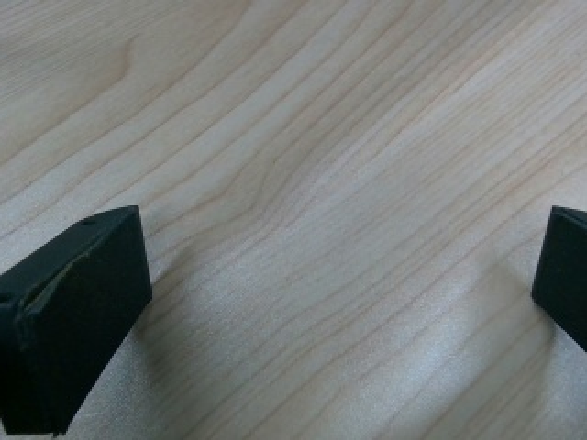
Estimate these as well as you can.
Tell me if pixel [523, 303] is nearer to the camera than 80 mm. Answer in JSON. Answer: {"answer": false}
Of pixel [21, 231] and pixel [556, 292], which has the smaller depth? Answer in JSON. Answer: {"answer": "pixel [556, 292]"}
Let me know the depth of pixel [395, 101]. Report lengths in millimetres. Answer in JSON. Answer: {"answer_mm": 132}
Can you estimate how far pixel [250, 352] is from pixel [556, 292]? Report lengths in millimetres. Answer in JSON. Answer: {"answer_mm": 73}
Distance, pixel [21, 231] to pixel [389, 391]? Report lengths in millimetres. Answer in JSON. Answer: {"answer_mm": 111}
